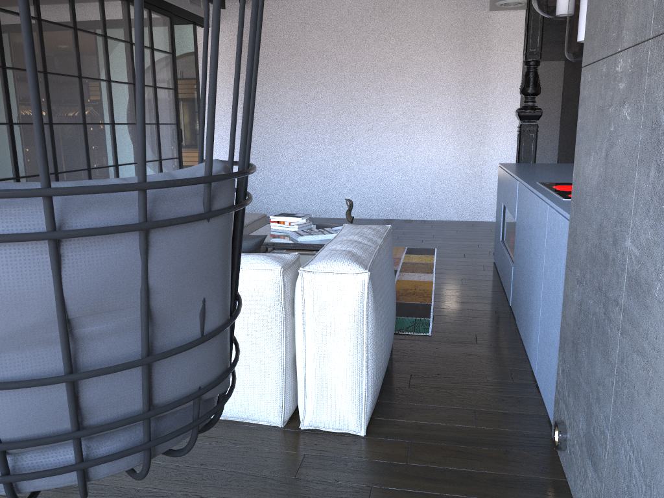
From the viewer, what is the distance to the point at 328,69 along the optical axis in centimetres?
702

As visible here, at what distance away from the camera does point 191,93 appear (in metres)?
7.43

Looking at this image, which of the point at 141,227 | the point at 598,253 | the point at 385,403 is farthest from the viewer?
the point at 385,403

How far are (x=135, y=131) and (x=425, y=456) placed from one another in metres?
4.61

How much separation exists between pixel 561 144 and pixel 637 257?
454 inches

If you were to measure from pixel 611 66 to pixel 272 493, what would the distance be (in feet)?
5.33

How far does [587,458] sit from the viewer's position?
1656 millimetres

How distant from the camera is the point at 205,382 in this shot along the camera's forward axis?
1.01 metres

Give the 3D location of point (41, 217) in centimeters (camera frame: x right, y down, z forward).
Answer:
(-39, -5, 77)

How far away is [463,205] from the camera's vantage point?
278 inches

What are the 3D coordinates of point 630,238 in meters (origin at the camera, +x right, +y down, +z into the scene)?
(0.70, -0.03, 1.34)

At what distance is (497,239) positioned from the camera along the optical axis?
471cm

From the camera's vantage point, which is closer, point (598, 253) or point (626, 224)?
point (626, 224)

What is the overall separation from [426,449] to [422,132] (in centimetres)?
537

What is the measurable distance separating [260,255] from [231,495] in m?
0.88

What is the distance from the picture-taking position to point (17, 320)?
78 centimetres

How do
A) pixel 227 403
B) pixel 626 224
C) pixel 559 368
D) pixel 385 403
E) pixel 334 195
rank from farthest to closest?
pixel 334 195, pixel 385 403, pixel 227 403, pixel 559 368, pixel 626 224

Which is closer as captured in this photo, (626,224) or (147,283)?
(147,283)

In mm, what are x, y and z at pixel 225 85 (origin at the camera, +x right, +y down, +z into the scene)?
(-1345, -2125, 7298)

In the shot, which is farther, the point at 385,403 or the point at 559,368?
the point at 385,403

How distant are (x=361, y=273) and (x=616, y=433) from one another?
3.15ft

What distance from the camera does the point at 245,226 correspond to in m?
4.90

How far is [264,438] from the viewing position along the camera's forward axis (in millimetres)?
2188
